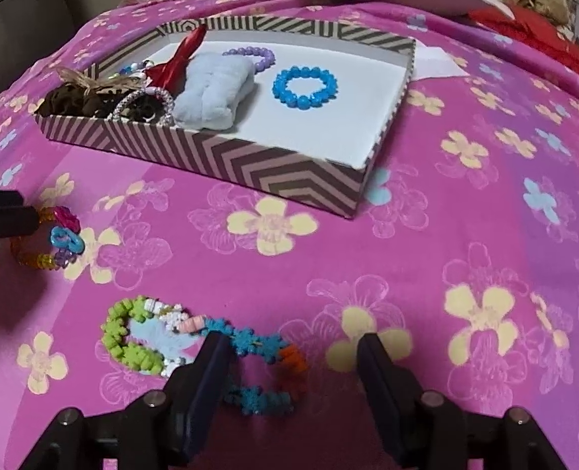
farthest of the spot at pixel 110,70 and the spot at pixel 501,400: the spot at pixel 110,70
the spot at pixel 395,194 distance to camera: 6.8 inches
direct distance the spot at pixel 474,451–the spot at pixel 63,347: 7.3 inches
